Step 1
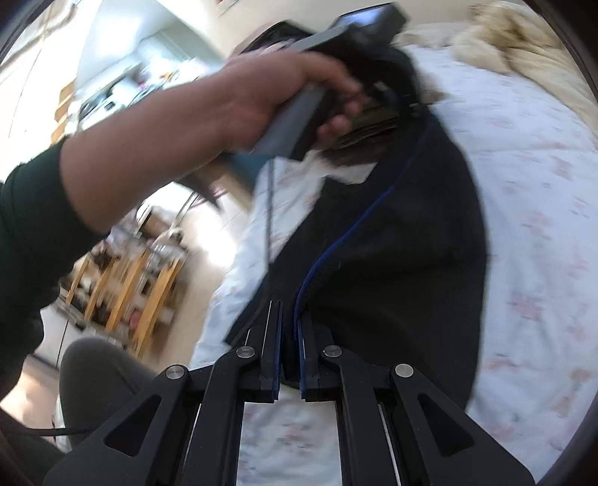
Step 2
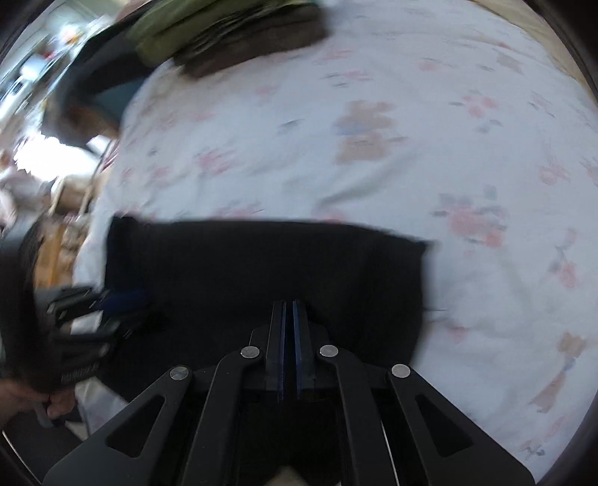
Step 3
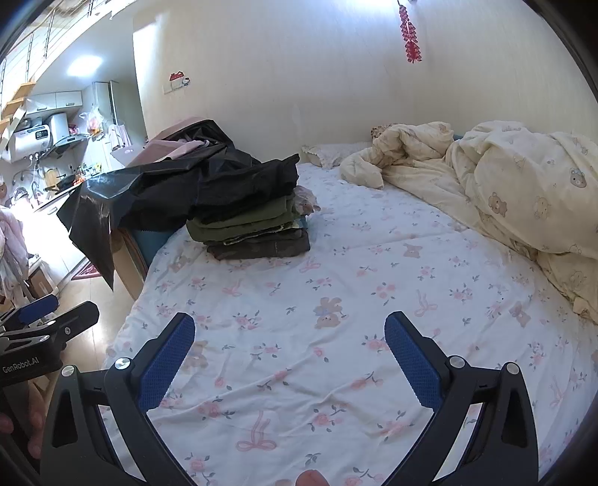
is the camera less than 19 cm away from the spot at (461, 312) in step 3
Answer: No.
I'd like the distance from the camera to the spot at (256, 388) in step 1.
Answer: Its depth is about 6.5 cm.
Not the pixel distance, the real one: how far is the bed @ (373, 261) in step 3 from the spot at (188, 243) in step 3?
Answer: About 51.5 cm.
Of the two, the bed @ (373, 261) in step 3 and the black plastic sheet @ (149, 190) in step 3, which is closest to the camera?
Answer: Going with the bed.
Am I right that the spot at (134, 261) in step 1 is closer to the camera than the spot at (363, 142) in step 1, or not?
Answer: No.
